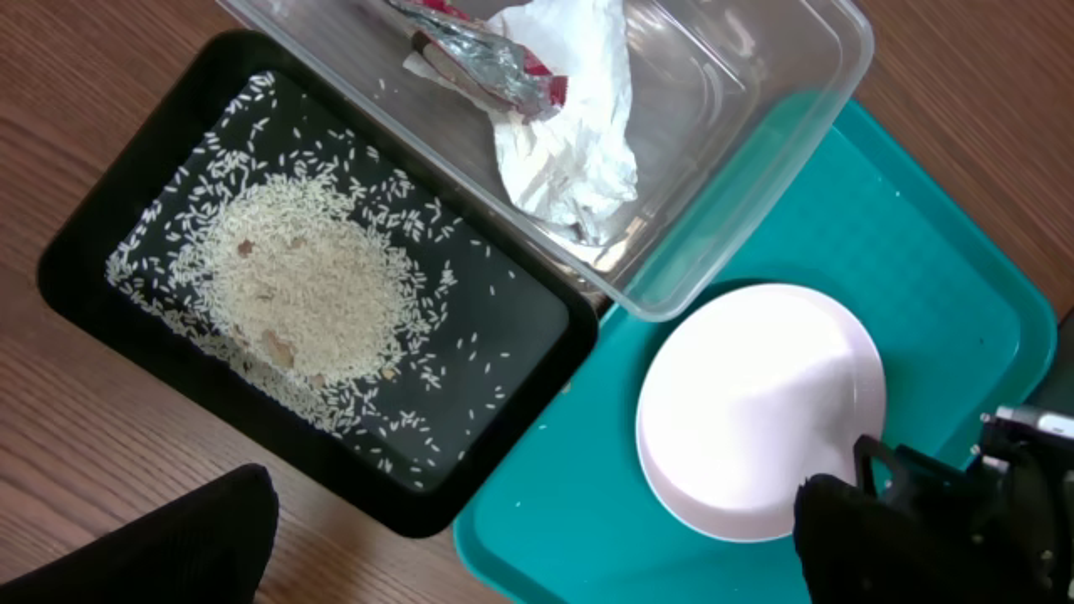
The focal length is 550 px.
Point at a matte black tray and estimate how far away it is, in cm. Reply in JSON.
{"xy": [512, 319], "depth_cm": 36.4}
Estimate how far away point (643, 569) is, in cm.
40.5
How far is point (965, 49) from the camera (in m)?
0.384
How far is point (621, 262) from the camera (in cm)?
36.1
